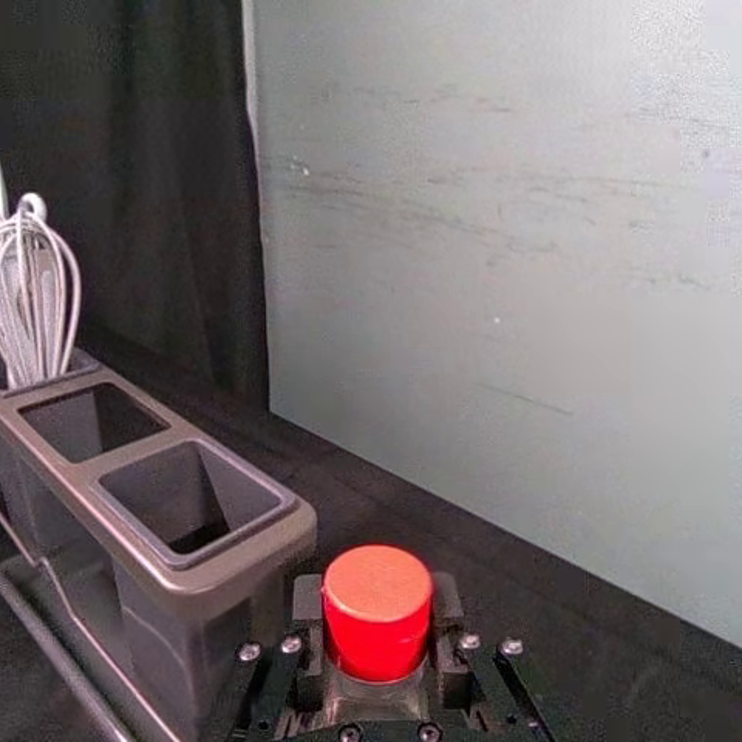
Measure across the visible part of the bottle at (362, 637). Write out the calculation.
Physical size ≈ 2.3 cm
Endpoints: (327, 636), (426, 639)
Size in the image = sqrt((426 - 327)^2 + (639 - 636)^2) = 99 px
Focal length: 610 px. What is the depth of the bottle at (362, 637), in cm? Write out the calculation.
Depth = focal length * physical size / size in the image = 610 * 2.3 / 99 = 14.2 cm
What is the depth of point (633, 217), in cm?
59.9
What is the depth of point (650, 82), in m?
0.55
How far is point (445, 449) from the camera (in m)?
0.86
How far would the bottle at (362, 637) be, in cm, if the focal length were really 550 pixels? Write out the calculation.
Depth = focal length * physical size / size in the image = 550 * 2.3 / 99 = 12.8 cm
